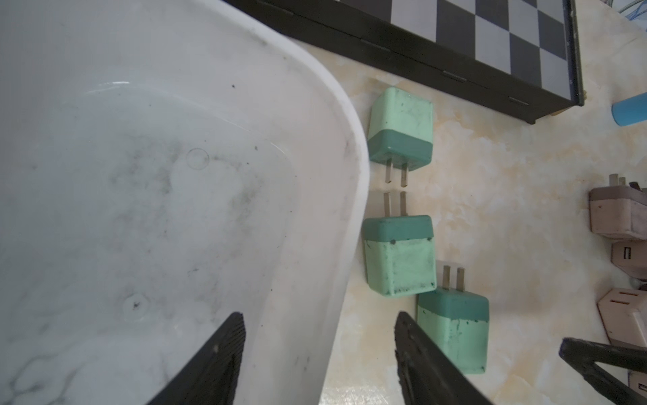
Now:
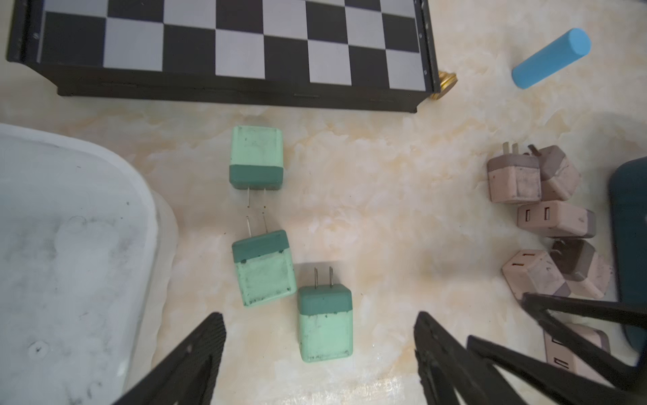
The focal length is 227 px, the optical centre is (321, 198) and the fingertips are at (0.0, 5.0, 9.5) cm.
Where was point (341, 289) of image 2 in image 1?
[477, 296]
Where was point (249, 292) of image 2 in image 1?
[394, 280]
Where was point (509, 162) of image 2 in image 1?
[624, 194]
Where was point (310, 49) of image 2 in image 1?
[477, 25]
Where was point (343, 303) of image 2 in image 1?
[483, 311]
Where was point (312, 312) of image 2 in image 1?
[455, 315]
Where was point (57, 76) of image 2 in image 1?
out of view
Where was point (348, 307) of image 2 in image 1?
[487, 317]
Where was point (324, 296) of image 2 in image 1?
[466, 300]
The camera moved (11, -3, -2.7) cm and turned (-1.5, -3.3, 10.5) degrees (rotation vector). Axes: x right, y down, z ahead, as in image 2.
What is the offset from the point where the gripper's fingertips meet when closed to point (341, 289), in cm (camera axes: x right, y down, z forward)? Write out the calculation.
In image 1: (477, 296)
Lens distortion: small
With the camera's turn undone = (477, 296) rotated by (1.5, 3.3, -10.5) degrees = (511, 261)
Shift in x = 511 - 341 = 170 px
Pixels from centre = 511 - 321 = 190 px
Depth = (focal length * move right - pixels from centre * move ahead) / shift = (227 * 11 - 190 * (-2.7)) / 170 = (2497 - (-513)) / 170 = 3010 / 170 = 17.7 cm
Right of the camera: about 1.6 cm
Down from the camera: about 6.6 cm
Offset = (right, down, depth) - fingertips = (1.6, 6.6, 17.7) - (0.0, 5.0, 9.5) = (1.6, 1.6, 8.2) cm
Would closing now pinch that exact spot? no
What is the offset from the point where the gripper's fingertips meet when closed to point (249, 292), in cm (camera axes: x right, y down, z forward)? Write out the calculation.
In image 1: (394, 280)
Lens distortion: small
With the camera's turn undone = (394, 280) rotated by (1.5, 3.3, -10.5) degrees = (421, 259)
Shift in x = 421 - 249 = 172 px
Pixels from centre = 421 - 321 = 100 px
Depth = (focal length * move right - pixels from centre * move ahead) / shift = (227 * 11 - 100 * (-2.7)) / 172 = (2497 - (-270)) / 172 = 2767 / 172 = 16.1 cm
Right of the camera: about -5.1 cm
Down from the camera: about 6.3 cm
Offset = (right, down, depth) - fingertips = (-5.1, 6.3, 16.1) - (0.0, 5.0, 9.5) = (-5.1, 1.3, 6.6) cm
Would closing now pinch that exact spot? no
